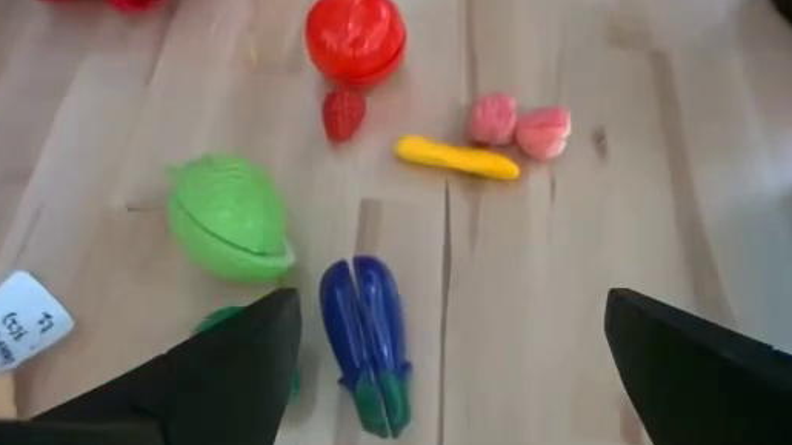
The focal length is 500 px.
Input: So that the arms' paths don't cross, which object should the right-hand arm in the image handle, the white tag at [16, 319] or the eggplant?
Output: the eggplant
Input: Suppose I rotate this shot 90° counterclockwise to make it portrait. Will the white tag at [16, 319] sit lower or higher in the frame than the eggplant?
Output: lower
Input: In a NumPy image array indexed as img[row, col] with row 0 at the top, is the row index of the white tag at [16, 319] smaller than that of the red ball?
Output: no
